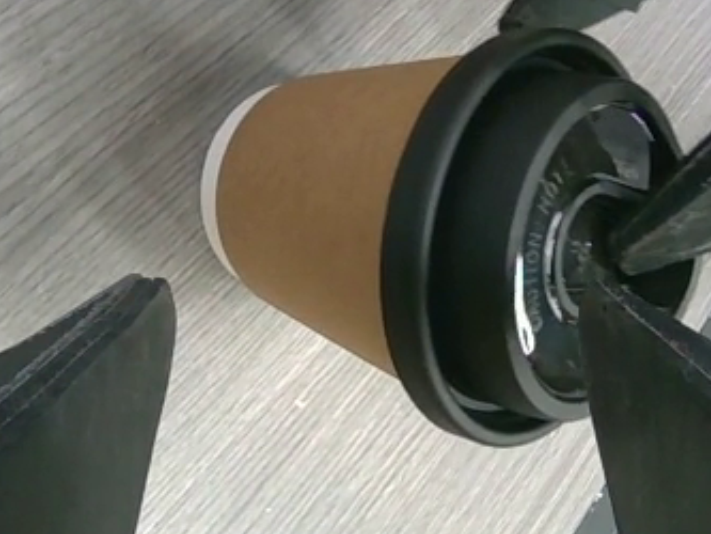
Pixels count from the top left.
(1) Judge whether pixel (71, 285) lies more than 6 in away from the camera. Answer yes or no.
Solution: yes
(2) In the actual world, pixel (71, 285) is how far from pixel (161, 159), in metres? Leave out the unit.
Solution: 0.038
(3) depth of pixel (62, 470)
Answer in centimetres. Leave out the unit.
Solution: 10.3
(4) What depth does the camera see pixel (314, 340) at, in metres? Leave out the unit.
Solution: 0.262
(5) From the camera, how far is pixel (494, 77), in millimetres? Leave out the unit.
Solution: 152
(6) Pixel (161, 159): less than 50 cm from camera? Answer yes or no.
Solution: yes
